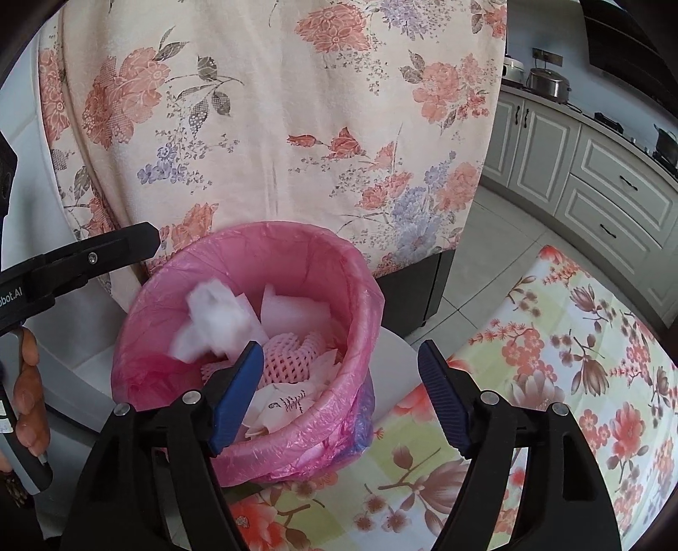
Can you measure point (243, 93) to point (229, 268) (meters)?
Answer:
0.206 m
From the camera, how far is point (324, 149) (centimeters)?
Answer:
29.4 cm
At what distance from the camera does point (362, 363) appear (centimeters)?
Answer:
15.8 cm
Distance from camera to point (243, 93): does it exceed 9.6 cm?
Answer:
yes
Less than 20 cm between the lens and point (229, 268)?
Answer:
no
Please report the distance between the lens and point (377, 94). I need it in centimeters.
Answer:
26.1 cm
